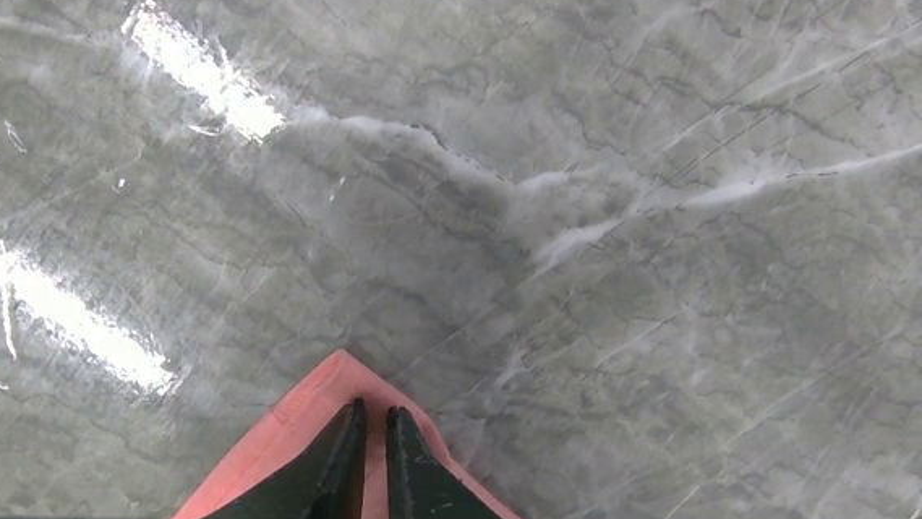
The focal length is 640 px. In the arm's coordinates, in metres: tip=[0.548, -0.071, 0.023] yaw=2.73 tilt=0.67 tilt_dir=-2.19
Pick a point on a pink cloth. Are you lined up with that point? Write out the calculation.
Pink cloth: pixel (341, 380)
Going straight down, the gripper lands at: (373, 412)
Error right in the image ≈ -0.007 m
Error up in the image ≈ 0.009 m
Image right, in the arm's axes = (cos(yaw), sin(yaw)) = (cos(2.73), sin(2.73)) = (-0.916, 0.400)
Image up, in the arm's axes = (-sin(yaw), cos(yaw)) = (-0.400, -0.916)
Move = error right · image right + error up · image up = -0.007 · (-0.916, 0.400) + 0.009 · (-0.400, -0.916) = (0.003, -0.011) m
Target = tip + move = (0.548, -0.071) + (0.003, -0.011) = (0.551, -0.082) m
Length of the move = √(0.003² + (-0.011)²) = 0.011 m
Lined up (within 0.02 m)? 0.011 < 0.02, so yes
